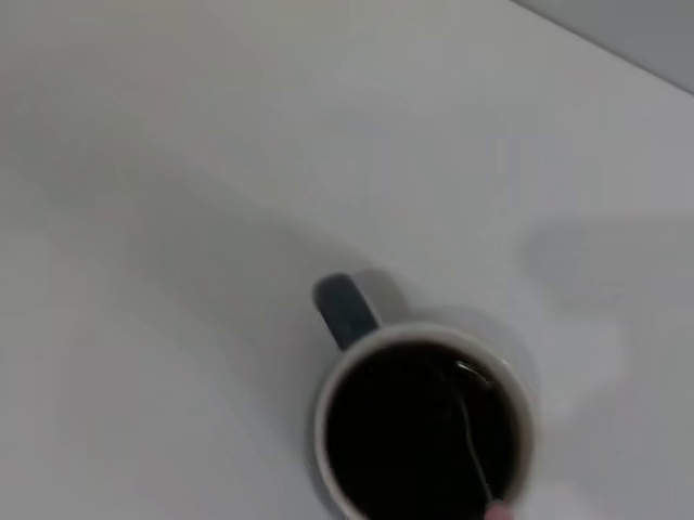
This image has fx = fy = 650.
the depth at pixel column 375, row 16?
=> 38.2 cm
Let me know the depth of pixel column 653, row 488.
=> 30.2 cm
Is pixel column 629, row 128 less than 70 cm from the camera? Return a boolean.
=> true
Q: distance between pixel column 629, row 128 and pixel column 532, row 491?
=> 19.8 cm
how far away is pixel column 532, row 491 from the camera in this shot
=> 30.2 cm
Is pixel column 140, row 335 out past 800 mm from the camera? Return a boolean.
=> false
